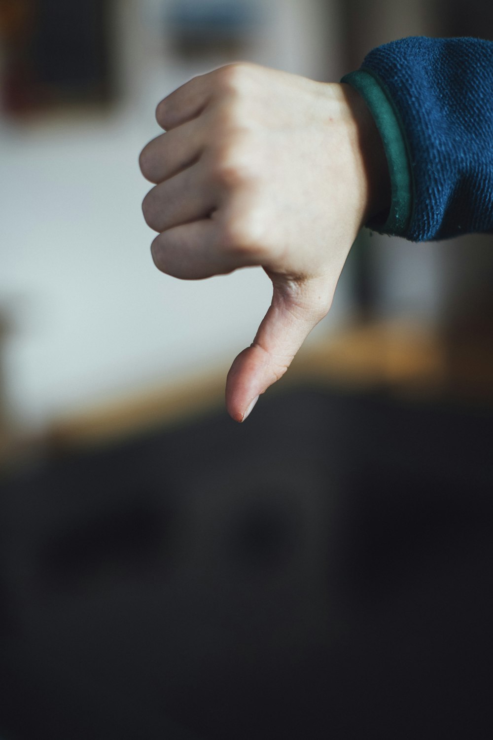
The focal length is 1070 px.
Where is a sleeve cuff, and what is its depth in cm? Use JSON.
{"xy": [391, 151], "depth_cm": 52.6}
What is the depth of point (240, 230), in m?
0.48
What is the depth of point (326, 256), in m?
0.53
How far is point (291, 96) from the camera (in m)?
0.51
